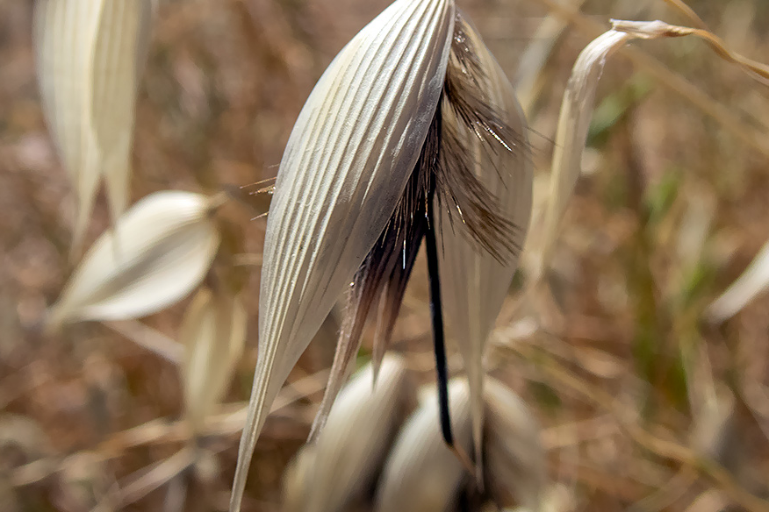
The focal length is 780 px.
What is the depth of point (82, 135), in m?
0.044
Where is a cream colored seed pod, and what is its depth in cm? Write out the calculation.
Position in the image: (467, 253)
Edges: (470, 27), (479, 472)
Size in pixels = √((479 - 470)² + (472 - 27)²) = 445 px
Real size ≈ 2.0 cm
Depth = focal length · real size / size in pixels = 780 · 2.0 / 445 = 3.5 cm
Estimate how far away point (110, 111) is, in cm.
4.3
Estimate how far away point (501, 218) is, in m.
0.034
